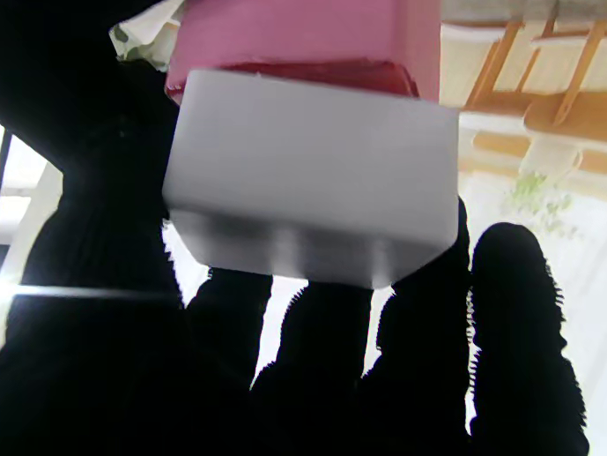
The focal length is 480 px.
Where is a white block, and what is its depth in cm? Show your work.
Pixel: (309, 188)
Opposite edges: (169, 162), (457, 202)
Apparent size = √((457 - 169)² + (202 - 162)²) = 291 px
True size ≈ 5.4 cm
Depth = focal length × true size / apparent size = 480 × 5.4 / 291 = 8.9 cm
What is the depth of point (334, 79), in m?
0.099
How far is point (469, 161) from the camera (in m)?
0.501
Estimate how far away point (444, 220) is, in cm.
8.9
